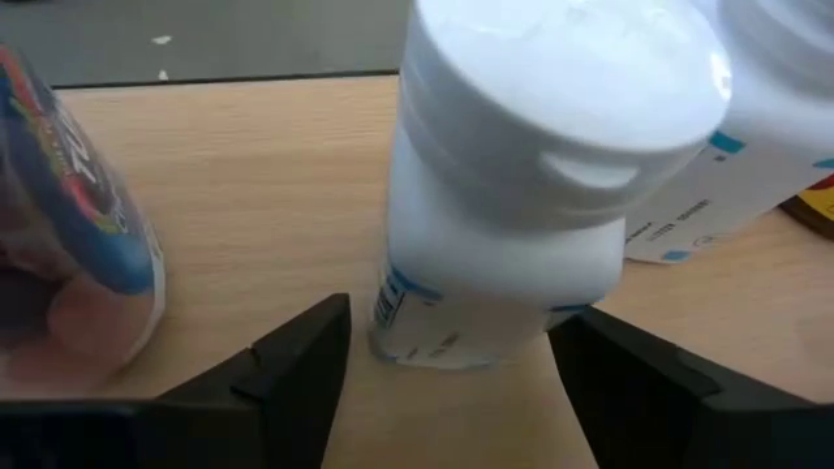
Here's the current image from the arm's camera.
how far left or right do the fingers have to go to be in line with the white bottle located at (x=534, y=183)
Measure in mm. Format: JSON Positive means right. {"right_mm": 3}
